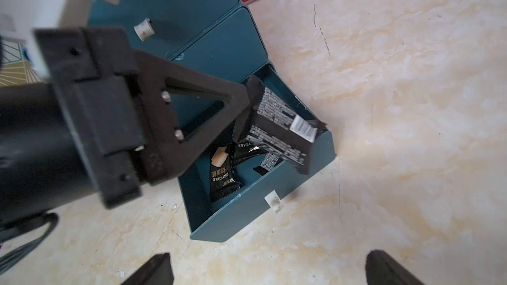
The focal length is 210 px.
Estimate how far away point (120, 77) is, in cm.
8.8
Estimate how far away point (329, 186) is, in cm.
26.2
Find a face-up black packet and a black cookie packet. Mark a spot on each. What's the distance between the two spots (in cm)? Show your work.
Face-up black packet: at (225, 183), depth ~ 29.5 cm
Black cookie packet: at (246, 150), depth ~ 30.5 cm
Difference across the image ~ 5.1 cm
Depth difference = 30.5 - 29.5 = 1.0 cm
Straight-line distance = sqrt(difference across the image**2 + depth difference**2) = sqrt(5.1**2 + 1.0**2) = 5.2 cm
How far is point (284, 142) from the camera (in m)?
0.185
